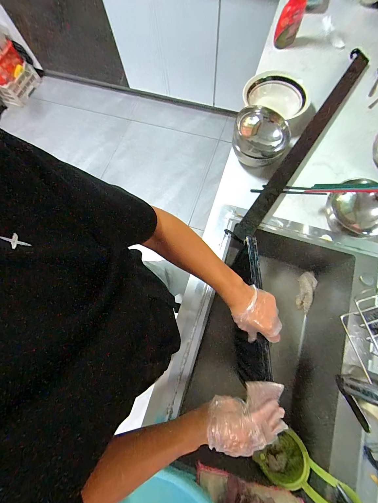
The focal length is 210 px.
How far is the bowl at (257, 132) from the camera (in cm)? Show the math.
Endpoints: (256, 105), (256, 168)
Real size ≈ 19.8 cm
Size in the image = 168 − 105 = 63 px
Depth = focal length × real size / size in the image = 210 × 19.8 / 63 = 66.0 cm
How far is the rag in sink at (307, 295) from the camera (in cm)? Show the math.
Endpoints: (310, 271), (300, 309)
Real size ≈ 14.4 cm
Size in the image = √((310 − 300)² + (309 − 271)²) = 39 px
Depth = focal length × real size / size in the image = 210 × 14.4 / 39 = 77.5 cm
